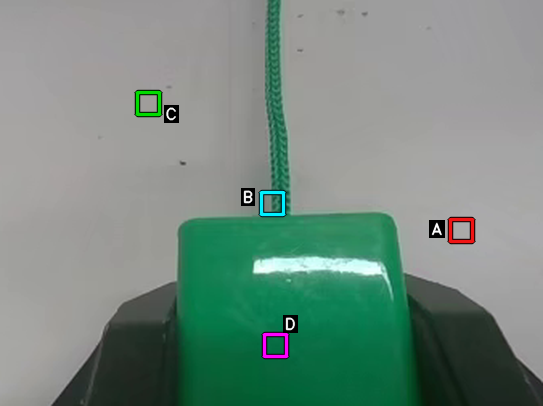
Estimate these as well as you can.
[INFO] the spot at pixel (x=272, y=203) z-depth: 114 mm
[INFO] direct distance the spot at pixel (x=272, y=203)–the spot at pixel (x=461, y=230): 33 mm
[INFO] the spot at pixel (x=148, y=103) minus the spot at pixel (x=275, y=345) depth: 50 mm
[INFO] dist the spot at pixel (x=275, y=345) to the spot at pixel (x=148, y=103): 66 mm
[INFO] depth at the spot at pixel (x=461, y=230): 112 mm
